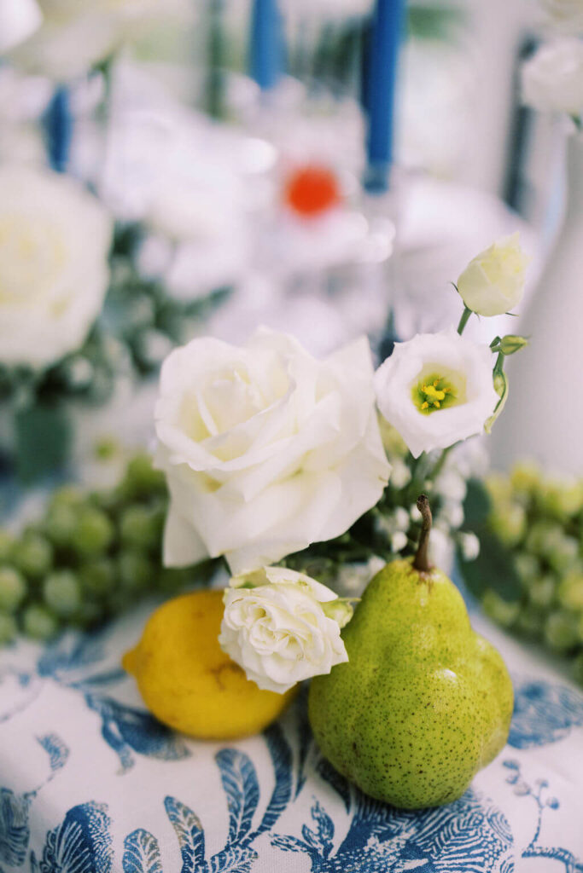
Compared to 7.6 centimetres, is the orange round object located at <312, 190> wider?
Nope.
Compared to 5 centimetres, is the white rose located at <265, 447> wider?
Yep.
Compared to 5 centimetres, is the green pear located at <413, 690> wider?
Yep.
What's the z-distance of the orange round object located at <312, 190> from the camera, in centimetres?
81.0 centimetres.
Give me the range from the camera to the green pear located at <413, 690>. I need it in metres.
0.344 metres.
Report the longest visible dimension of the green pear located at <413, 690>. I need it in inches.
4.4 inches.
